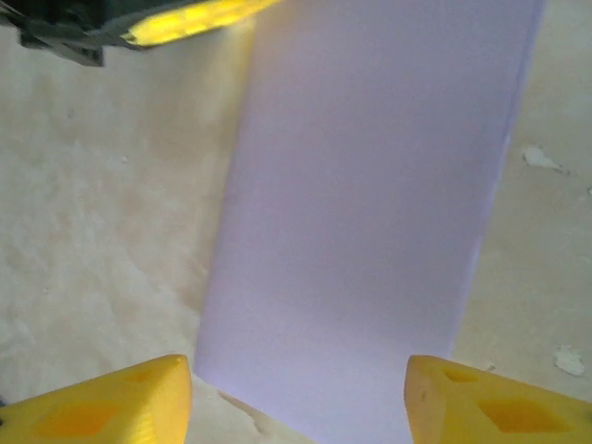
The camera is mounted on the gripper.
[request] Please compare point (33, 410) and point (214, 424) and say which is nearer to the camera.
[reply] point (33, 410)
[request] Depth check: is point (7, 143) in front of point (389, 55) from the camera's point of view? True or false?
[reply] False
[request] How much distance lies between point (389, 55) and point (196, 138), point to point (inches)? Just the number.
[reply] 3.5
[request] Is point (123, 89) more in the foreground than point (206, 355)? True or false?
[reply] False
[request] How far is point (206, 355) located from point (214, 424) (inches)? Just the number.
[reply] 1.2
